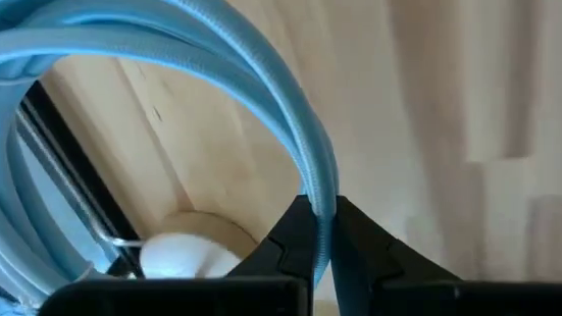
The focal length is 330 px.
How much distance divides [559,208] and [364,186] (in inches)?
6.14

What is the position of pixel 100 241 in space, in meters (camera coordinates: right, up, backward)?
(-0.213, -0.098, -0.397)

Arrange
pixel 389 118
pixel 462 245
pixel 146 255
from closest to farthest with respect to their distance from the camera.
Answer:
pixel 389 118 < pixel 462 245 < pixel 146 255

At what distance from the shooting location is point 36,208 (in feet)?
0.414

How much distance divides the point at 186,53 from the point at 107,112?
278mm

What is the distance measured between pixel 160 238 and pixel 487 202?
313mm

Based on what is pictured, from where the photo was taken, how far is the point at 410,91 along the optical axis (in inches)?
9.47

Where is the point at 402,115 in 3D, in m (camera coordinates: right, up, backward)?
(0.094, 0.033, -0.251)

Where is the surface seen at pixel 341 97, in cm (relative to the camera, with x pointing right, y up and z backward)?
(4.7, 4.7, -25.7)

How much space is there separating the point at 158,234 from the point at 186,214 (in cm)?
3.5

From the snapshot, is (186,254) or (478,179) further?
(186,254)

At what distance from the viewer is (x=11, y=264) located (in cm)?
11.6

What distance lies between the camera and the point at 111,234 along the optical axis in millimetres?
389

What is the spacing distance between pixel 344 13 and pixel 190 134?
171 mm

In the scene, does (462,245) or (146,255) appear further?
(146,255)

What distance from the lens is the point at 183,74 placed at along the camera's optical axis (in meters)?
0.281

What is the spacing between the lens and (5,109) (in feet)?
0.345

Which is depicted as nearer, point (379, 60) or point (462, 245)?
point (379, 60)

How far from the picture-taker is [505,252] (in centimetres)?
28.8

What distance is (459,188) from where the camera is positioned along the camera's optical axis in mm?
268

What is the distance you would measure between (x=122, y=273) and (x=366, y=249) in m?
0.434

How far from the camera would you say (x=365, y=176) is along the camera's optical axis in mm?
286

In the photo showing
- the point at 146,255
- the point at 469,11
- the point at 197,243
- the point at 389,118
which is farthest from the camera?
the point at 146,255
